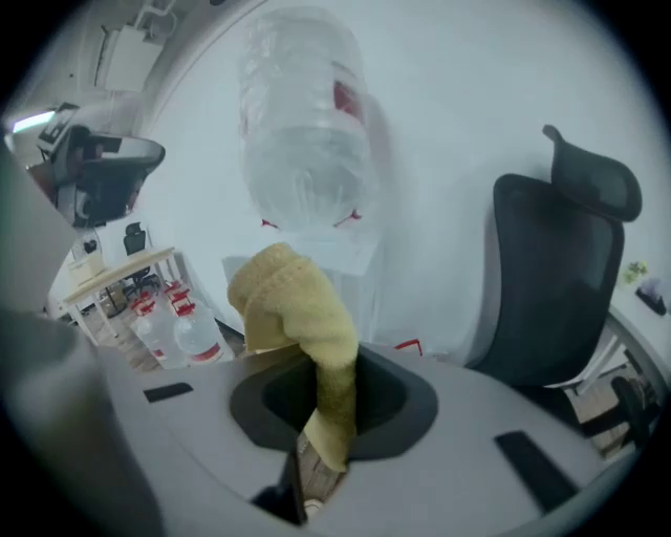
Work out which of the spot at (453, 223) and the spot at (264, 306) is closer to the camera. -> the spot at (264, 306)
Distance from the spot at (436, 151) to the spot at (264, 306)? -> roughly 489 mm
please estimate depth for the spot at (455, 158) -> roughly 299 mm
Which is nearer in depth, the spot at (336, 352) or the spot at (436, 151)? -> the spot at (336, 352)
Estimate depth: the spot at (459, 233). -> roughly 361 mm
How far into the scene is the spot at (412, 281), counting from the camera? -> roughly 453 mm
